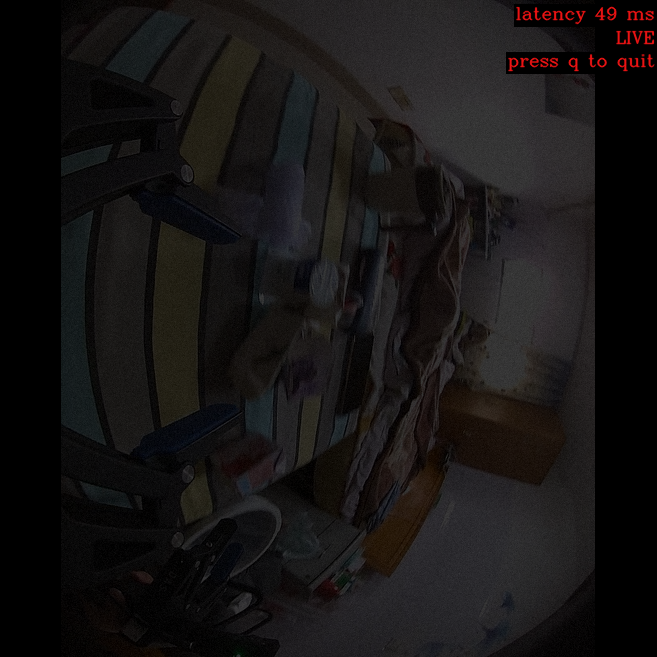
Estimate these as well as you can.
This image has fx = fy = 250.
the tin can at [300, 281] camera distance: 9.1 inches
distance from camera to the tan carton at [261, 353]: 9.2 inches
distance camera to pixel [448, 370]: 67.3 inches
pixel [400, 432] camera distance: 45.0 inches
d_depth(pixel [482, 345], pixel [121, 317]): 84.6 inches
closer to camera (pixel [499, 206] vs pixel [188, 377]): pixel [188, 377]
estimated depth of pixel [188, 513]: 8.8 inches
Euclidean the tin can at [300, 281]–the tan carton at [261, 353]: 3.0 inches
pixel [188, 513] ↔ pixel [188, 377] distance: 7.4 inches
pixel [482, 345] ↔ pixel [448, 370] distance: 40.9 inches
